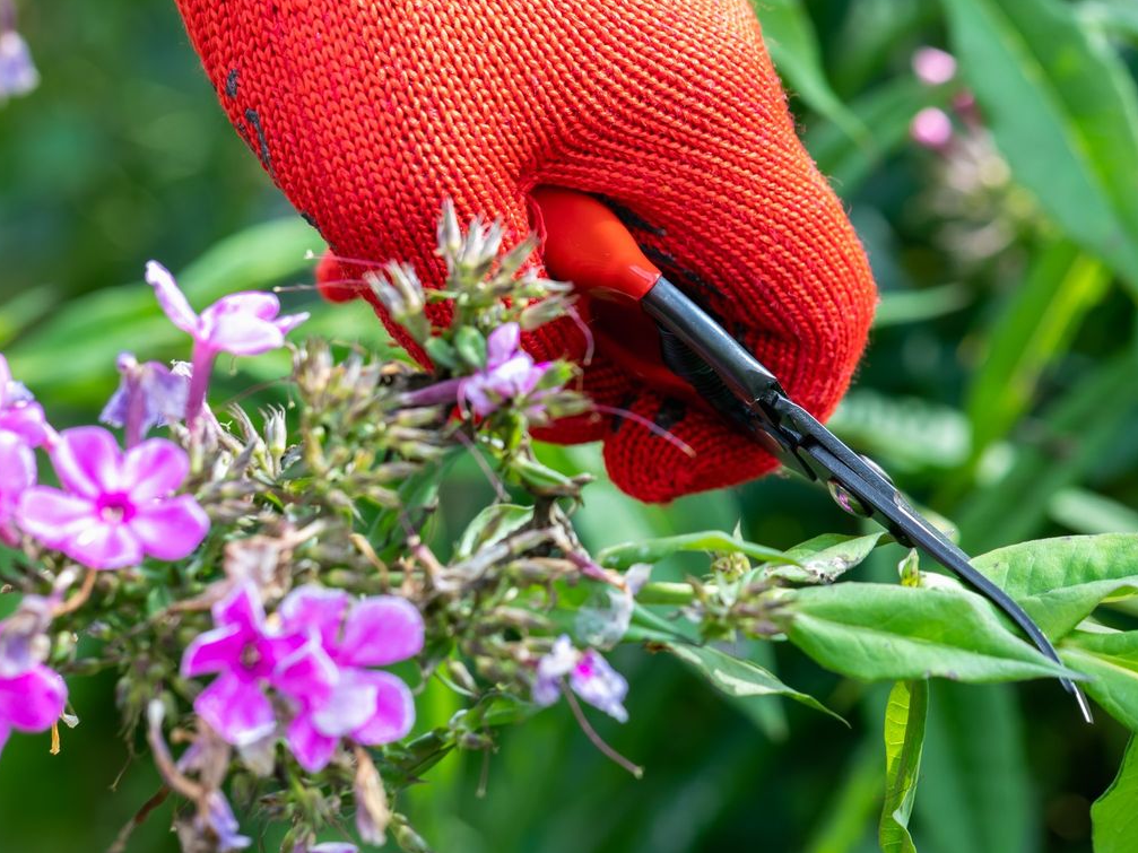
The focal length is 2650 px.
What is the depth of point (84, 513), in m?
0.309
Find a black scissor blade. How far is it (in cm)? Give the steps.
Pixel: (923, 536)
Edge pixels: (808, 431), (1094, 716)
Apparent size = √((1094 - 808)² + (716 - 431)²) = 404 px
Physical size ≈ 5.5 cm
Distance = focal length · physical size / apparent size = 2650 · 5.5 / 404 = 36.1 cm
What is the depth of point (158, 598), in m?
0.316
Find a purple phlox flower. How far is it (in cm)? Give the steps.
Pixel: (115, 502)
Edge pixels: (27, 493), (208, 514)
Apparent size = √((208 - 27)² + (514 - 493)²) = 182 px
Physical size ≈ 2.1 cm
Distance = focal length · physical size / apparent size = 2650 · 2.1 / 182 = 30.6 cm
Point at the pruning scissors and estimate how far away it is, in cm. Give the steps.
Pixel: (732, 382)
Edge pixels: (537, 203), (1089, 719)
Apparent size = √((1089 - 537)² + (719 - 203)²) = 756 px
Physical size ≈ 10.8 cm
Distance = focal length · physical size / apparent size = 2650 · 10.8 / 756 = 37.9 cm
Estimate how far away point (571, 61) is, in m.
0.386
